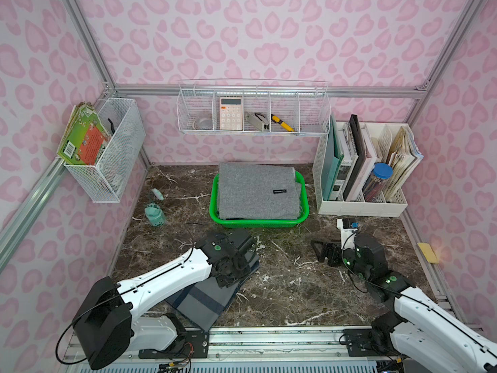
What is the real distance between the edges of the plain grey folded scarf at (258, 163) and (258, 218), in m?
0.228
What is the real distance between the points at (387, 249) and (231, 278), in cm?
61.4
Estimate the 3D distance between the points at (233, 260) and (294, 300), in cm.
31.1
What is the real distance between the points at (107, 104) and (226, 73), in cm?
43.8
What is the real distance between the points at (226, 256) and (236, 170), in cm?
47.8
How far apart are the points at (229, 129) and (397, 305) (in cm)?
76.1
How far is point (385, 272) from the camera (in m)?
0.639
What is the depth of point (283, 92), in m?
0.958
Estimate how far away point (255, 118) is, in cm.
102.4
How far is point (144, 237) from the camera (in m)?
0.993
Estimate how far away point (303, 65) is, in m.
0.922
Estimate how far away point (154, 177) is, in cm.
118.8
